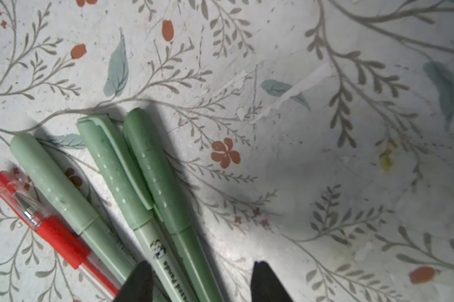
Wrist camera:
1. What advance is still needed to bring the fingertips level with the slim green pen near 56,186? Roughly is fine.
5 centimeters
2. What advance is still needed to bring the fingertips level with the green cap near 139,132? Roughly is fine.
5 centimeters
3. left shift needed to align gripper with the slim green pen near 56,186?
Yes
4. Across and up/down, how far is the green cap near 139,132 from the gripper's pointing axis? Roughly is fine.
Left: 3 centimeters / up: 3 centimeters
